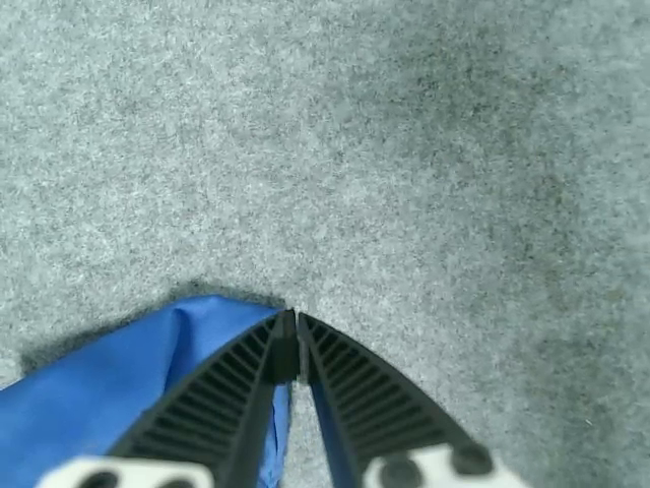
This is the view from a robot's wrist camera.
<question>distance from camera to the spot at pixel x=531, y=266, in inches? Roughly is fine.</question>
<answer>About 9 in.</answer>
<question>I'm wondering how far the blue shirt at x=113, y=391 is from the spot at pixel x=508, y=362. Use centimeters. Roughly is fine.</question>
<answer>About 20 cm.</answer>
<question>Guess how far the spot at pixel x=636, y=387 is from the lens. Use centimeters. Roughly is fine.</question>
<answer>About 23 cm.</answer>
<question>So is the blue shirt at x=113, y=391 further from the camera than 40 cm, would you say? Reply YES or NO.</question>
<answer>NO.</answer>
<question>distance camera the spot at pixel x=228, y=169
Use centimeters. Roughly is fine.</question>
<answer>About 24 cm.</answer>
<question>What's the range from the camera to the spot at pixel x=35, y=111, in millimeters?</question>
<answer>About 246 mm.</answer>
